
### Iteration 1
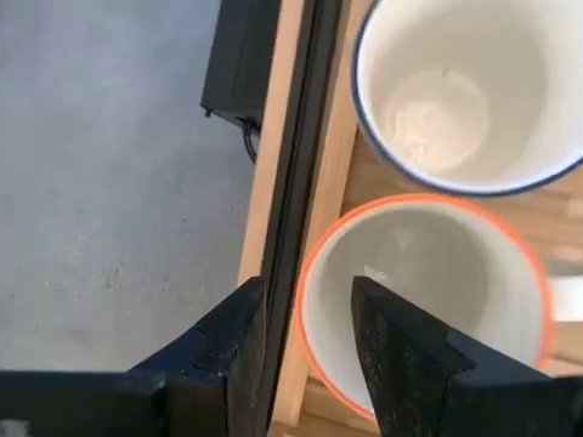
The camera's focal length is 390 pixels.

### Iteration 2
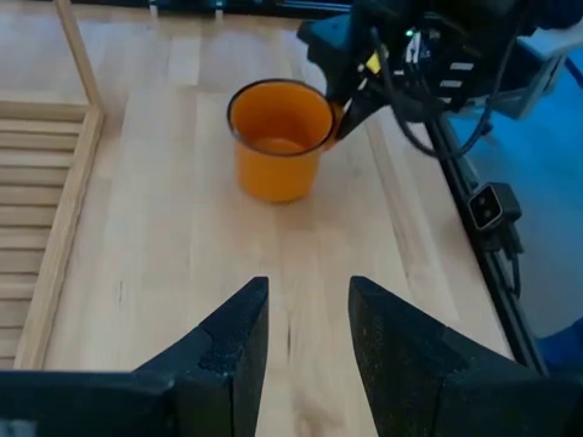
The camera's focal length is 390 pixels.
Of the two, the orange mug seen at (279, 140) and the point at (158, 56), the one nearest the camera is the orange mug seen at (279, 140).
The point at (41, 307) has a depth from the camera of 34.7 cm.
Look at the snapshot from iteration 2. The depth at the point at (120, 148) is 48.1 cm.
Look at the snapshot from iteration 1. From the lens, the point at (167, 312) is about 110.8 cm away.
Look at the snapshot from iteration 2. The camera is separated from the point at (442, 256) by 46.9 cm.
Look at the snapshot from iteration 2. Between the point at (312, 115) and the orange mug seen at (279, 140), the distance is 5.7 cm.
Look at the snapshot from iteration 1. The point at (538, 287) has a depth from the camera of 13.2 cm.
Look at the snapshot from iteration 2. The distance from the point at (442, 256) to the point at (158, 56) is 49.3 cm.
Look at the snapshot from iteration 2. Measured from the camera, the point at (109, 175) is 45.6 cm away.
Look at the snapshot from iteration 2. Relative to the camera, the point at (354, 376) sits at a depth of 37.5 cm.
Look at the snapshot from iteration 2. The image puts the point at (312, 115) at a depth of 45.0 cm.
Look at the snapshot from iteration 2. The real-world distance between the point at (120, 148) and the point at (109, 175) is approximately 4.4 cm.
